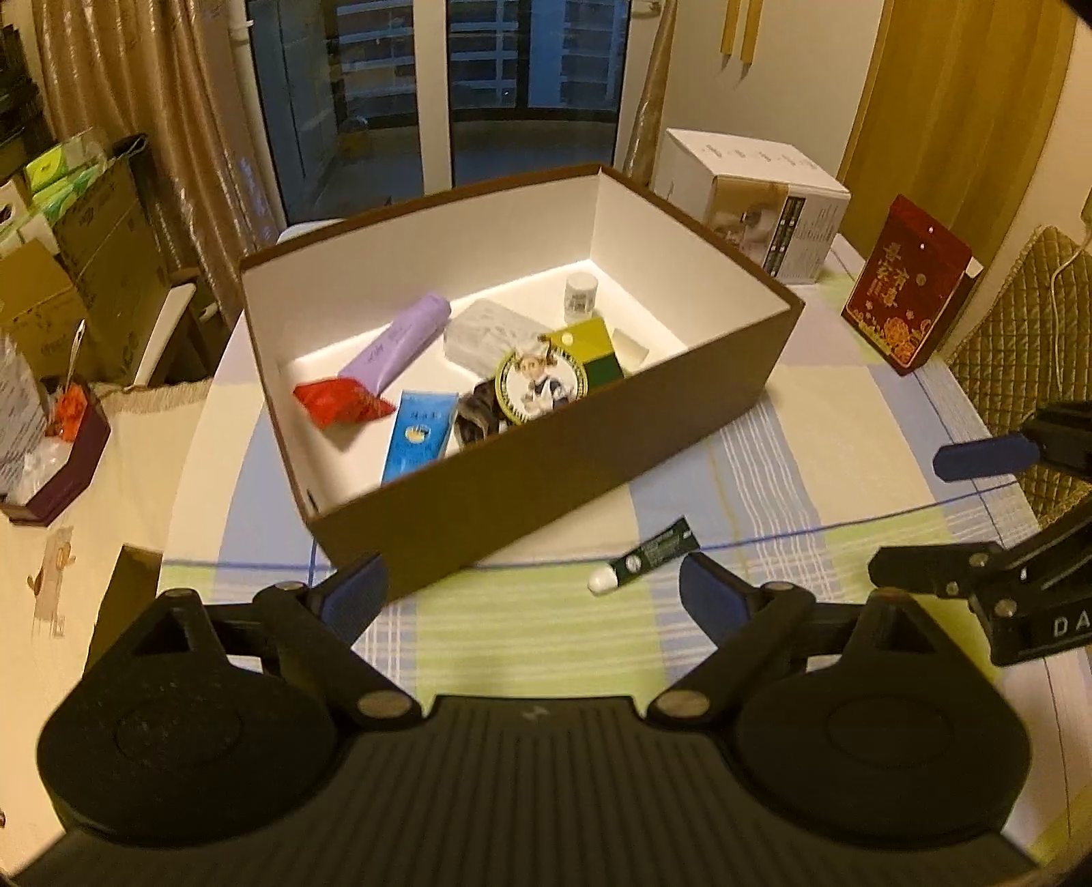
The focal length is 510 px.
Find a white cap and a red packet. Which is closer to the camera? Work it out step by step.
White cap: at (603, 581), depth ≈ 29.3 cm
Red packet: at (342, 402), depth ≈ 33.5 cm
Depths: 29.3 < 33.5
Closer to the camera: white cap
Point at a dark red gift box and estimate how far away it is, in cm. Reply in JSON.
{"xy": [908, 286], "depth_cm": 38.6}
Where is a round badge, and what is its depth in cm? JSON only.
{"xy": [544, 385], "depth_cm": 34.4}
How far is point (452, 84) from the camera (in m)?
1.308
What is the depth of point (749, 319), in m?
0.356
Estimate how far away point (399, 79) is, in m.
1.325
